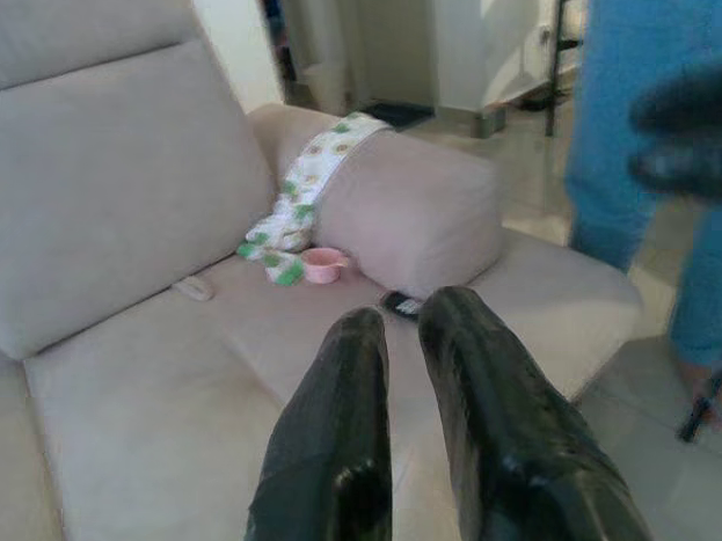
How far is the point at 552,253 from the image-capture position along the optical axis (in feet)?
2.90

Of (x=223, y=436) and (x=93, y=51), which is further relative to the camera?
(x=93, y=51)

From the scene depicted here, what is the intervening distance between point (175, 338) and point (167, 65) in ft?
1.69

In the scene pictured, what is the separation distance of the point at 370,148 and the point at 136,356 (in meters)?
0.56

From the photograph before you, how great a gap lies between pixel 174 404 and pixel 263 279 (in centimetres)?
28.5

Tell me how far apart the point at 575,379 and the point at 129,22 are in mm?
980

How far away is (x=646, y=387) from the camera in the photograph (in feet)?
3.37

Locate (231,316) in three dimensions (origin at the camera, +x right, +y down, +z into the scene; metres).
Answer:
(-0.228, 0.083, 0.822)

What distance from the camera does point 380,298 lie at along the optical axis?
2.642 ft

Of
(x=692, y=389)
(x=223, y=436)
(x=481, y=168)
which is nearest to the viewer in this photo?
(x=223, y=436)

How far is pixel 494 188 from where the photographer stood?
777 millimetres

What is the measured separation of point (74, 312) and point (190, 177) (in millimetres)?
325

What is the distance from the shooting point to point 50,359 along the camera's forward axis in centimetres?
83.4

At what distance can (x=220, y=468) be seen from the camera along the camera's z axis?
59.4 centimetres

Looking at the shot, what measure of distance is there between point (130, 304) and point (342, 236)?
42.8 cm

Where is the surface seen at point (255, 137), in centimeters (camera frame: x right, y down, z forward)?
(-22.4, -28.2, 99.5)

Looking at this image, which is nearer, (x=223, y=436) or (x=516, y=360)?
(x=516, y=360)

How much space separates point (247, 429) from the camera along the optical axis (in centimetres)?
63.4

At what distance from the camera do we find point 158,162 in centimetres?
87.9

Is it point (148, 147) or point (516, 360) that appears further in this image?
point (148, 147)

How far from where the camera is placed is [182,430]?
25.51 inches

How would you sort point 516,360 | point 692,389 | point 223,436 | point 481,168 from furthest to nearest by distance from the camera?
1. point 692,389
2. point 481,168
3. point 223,436
4. point 516,360

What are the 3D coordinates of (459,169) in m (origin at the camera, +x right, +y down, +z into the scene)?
(0.165, -0.168, 0.787)
